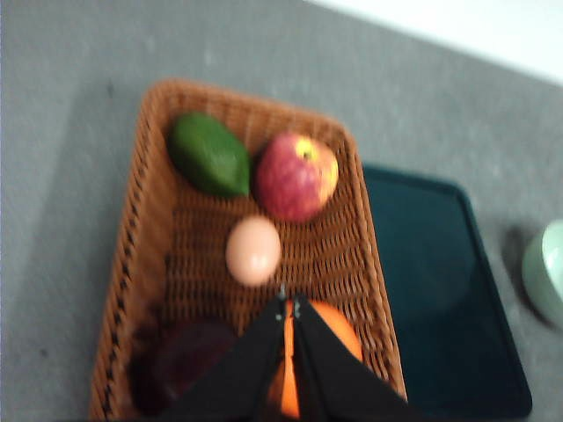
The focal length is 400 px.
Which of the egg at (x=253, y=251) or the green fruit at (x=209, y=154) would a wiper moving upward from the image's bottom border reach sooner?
the egg
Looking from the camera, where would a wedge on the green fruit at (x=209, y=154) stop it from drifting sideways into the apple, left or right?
right
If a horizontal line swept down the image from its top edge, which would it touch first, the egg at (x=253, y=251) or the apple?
the apple
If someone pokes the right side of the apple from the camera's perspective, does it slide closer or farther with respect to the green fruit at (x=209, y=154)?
closer
